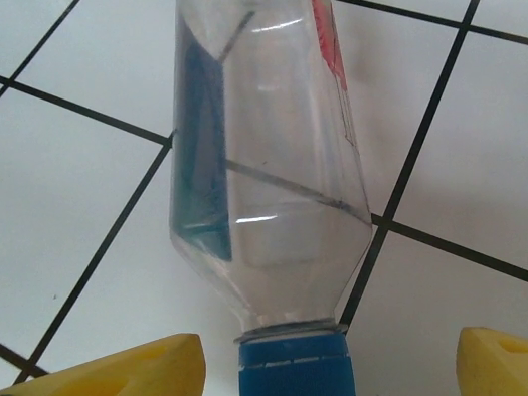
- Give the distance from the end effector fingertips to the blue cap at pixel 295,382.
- 1.0 cm
